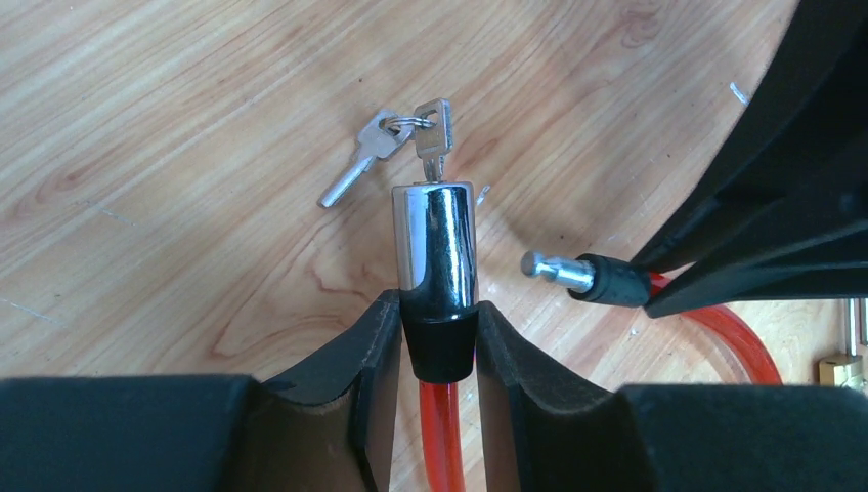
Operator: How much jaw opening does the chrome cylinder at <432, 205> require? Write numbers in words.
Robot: Two centimetres
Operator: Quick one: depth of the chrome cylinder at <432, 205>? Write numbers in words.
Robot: Thirteen centimetres
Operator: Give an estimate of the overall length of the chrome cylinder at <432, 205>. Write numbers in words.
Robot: Four centimetres
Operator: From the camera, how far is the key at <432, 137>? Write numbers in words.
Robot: Fourteen centimetres
